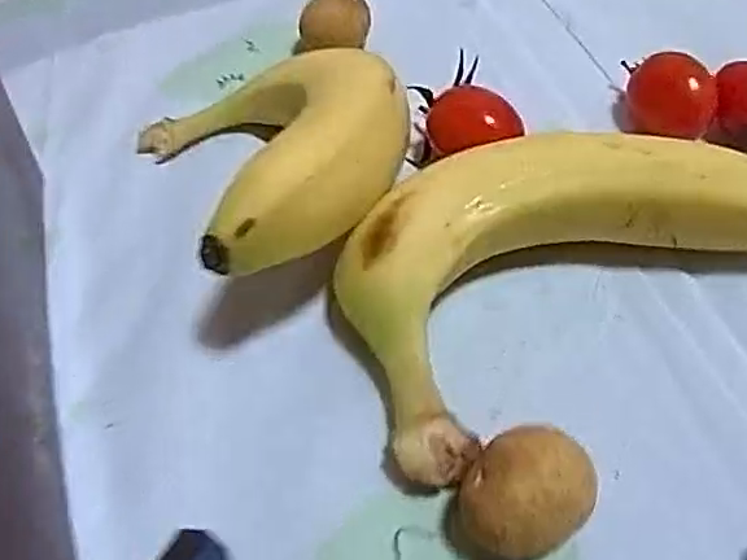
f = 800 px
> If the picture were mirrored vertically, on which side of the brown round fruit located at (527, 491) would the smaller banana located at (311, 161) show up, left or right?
Left
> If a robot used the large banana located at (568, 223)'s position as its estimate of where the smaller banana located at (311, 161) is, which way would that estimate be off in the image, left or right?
Right
